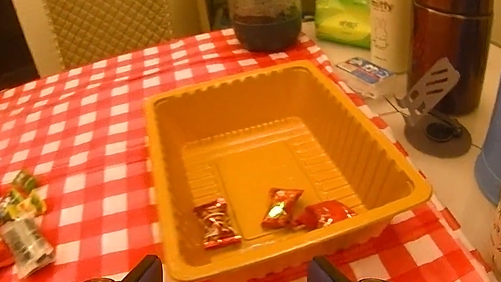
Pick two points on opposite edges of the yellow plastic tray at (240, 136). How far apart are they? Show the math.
True span ~ 21.2 cm
Edges: (156, 198), (390, 141)
Apparent span = sqrt((390 - 156)**2 + (198 - 141)**2) = 241 px
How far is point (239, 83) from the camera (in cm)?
46.7
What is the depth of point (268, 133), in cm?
47.8
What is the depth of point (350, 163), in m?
0.388
